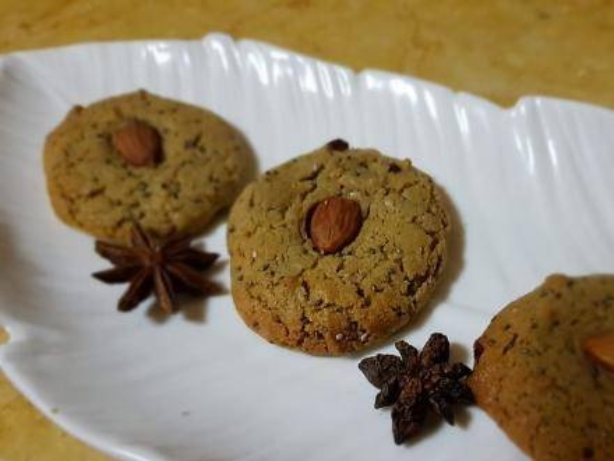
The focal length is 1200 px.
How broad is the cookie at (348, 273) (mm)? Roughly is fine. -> roughly 50 mm
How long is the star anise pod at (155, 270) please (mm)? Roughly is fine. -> roughly 28 mm
